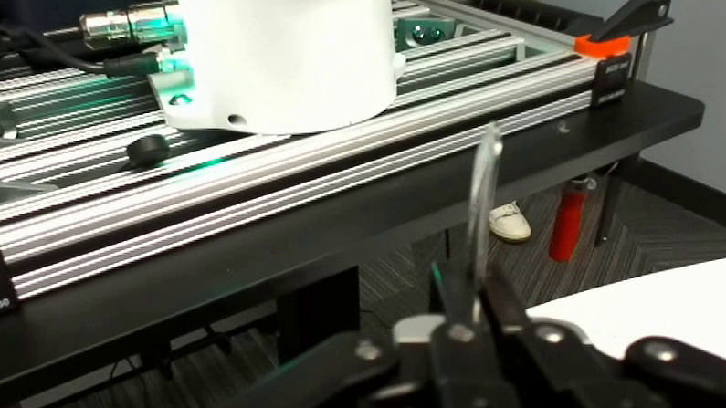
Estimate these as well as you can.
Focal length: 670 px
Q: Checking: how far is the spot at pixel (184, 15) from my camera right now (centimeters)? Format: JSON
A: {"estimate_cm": 40.8}
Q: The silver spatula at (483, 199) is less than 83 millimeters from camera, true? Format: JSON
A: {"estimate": false}
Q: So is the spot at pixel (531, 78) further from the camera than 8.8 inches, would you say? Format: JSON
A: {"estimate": true}
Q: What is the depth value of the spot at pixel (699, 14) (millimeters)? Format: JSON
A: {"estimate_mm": 1782}
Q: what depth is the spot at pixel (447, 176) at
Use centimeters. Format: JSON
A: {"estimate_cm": 44.8}
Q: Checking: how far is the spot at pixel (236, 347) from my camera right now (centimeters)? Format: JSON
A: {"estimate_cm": 145.2}
